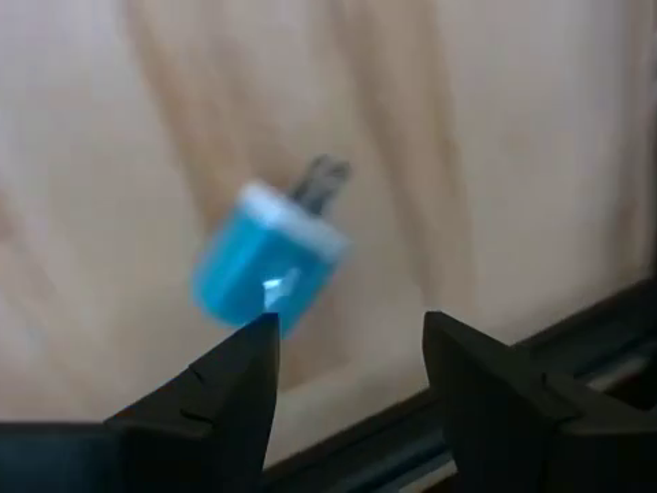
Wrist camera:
As far as I can tell, the spot at 360,419 is 7.0 inches from the camera.
The nearer to the camera, of the spot at 483,304 and the spot at 596,399, is the spot at 596,399.
Measured from the camera, the spot at 34,36 is 4.0 inches away.
